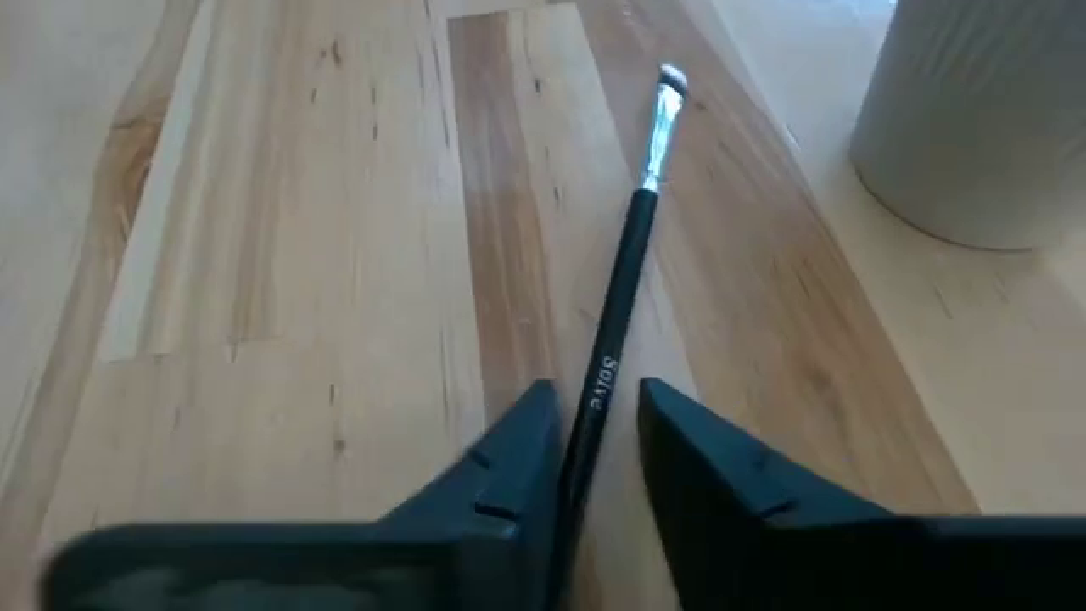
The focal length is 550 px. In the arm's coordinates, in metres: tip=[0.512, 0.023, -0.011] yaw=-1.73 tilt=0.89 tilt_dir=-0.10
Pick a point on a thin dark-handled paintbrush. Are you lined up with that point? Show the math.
Thin dark-handled paintbrush: at (620, 291)
Going straight down, the gripper lands at: (606, 397)
Offset right in the image ≈ 0.003 m
Offset up in the image ≈ 0.017 m
Image right, in the arm's axes = (cos(yaw), sin(yaw)) = (cos(-1.73), sin(-1.73)) = (-0.159, -0.987)
Image up, in the arm's axes = (-sin(yaw), cos(yaw)) = (0.987, -0.159)
Move = offset right * image right + offset up * image up = 0.003 * (-0.159, -0.987) + 0.017 * (0.987, -0.159) = (0.016, -0.006) m
Target = tip + move = (0.512, 0.023) + (0.016, -0.006) = (0.528, 0.017) m
Distance to move = sqrt(0.016^2 + (-0.006)^2) = 0.017 m
Lined up (within 0.02 m)? 0.017 < 0.02, so yes
